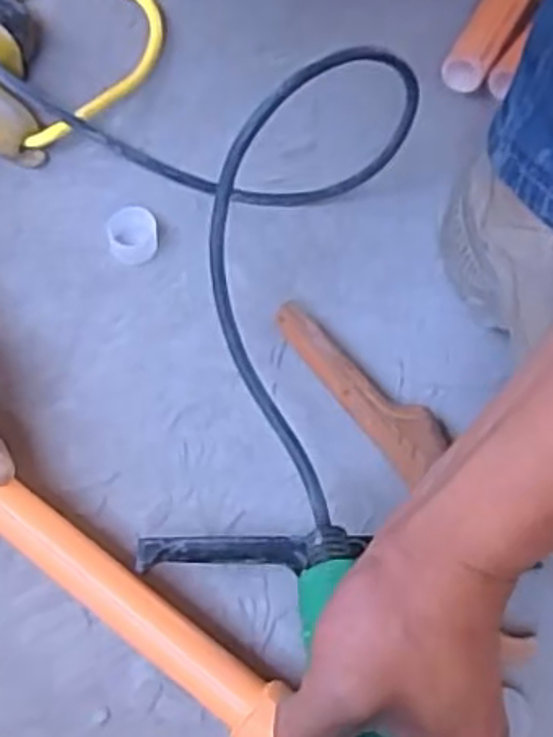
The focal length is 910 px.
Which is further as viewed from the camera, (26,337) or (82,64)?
(82,64)

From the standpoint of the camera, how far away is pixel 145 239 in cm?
53.9

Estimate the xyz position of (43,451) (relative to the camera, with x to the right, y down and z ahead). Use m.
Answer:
(-0.126, 0.045, 0.476)

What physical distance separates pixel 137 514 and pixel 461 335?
0.676 feet

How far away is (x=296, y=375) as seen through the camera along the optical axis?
50.7 cm

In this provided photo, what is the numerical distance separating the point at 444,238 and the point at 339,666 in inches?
11.98

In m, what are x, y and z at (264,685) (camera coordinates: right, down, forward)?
(-0.005, 0.137, 0.379)

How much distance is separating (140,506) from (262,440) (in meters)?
0.077

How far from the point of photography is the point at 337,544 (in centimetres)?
38.9

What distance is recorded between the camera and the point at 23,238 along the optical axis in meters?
0.541

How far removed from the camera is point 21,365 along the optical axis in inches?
19.61

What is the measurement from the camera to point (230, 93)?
601mm

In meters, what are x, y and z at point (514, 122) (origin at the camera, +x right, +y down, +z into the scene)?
(0.100, -0.102, 0.427)

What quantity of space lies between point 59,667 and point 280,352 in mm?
208

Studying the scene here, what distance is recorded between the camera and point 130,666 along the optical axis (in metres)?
0.426

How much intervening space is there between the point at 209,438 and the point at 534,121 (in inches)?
8.33

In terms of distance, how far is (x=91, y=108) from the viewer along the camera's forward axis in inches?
22.60

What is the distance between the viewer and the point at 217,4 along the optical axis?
63.9 centimetres

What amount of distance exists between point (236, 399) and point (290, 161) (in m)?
0.164
